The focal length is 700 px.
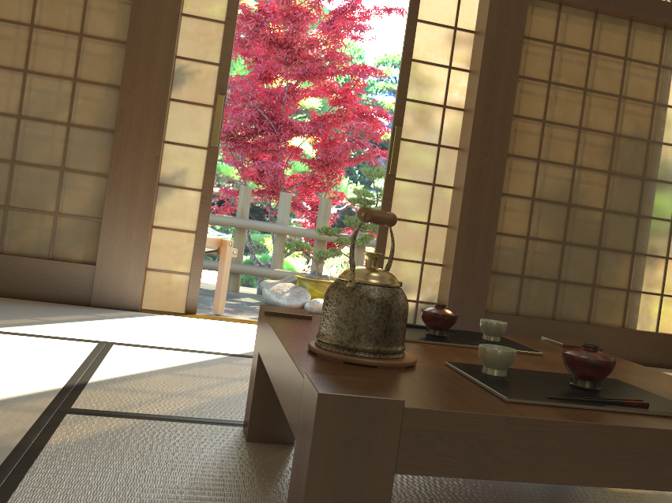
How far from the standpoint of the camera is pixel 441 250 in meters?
4.45

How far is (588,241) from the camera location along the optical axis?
14.8ft

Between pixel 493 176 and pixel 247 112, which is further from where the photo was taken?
pixel 247 112

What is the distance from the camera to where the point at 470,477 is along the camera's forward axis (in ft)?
3.44

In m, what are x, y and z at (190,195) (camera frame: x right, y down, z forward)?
(-0.85, -0.33, 4.14)

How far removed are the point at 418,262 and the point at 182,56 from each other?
1.89m

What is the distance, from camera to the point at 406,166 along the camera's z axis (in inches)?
172

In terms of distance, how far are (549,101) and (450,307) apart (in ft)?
4.83

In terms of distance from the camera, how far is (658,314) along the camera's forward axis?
183 inches

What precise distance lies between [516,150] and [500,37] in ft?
2.30

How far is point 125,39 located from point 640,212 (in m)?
3.39

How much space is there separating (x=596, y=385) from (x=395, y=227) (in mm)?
3086

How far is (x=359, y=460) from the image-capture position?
3.33ft

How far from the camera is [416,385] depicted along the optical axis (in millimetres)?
1184

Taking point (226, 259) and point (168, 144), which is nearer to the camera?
point (168, 144)

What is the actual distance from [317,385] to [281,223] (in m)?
5.82

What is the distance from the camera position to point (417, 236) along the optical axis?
14.5 ft

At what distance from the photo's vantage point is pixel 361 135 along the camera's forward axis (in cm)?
1061

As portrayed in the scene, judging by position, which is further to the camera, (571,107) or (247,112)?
(247,112)

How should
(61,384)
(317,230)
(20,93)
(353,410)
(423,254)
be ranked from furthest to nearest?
(317,230) → (423,254) → (20,93) → (61,384) → (353,410)

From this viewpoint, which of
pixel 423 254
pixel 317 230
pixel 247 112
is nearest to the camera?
pixel 423 254

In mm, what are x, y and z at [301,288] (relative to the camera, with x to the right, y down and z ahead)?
(-297, 321, 6011)

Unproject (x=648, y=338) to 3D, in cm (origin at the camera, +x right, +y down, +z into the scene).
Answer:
(206, 58, 458)
